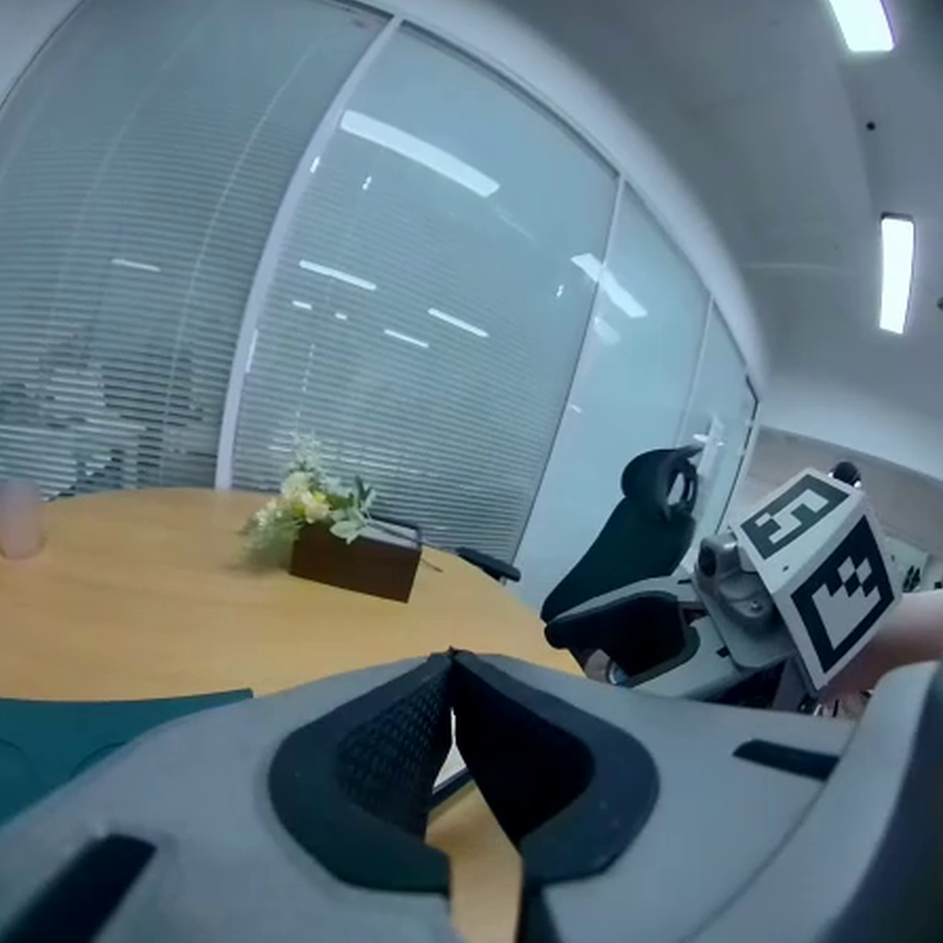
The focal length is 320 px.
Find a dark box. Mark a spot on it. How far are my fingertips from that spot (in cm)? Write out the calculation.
Where the fingertips would meet: at (458, 643), depth ~ 11.0 cm
Dark box: at (380, 562), depth ~ 48.4 cm
Forward = object depth - fingertip depth = 48.4 - 11.0 = 37.4 cm
Right of the fingertips ~ -9.4 cm
Down from the fingertips ~ 4.8 cm
Distance = sqrt(forward**2 + right**2 + down**2) = sqrt(37.4**2 + (-9.4)**2 + 4.8**2) = 38.9 cm
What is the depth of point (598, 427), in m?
1.299
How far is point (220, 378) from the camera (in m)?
0.673
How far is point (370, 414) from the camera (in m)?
0.871
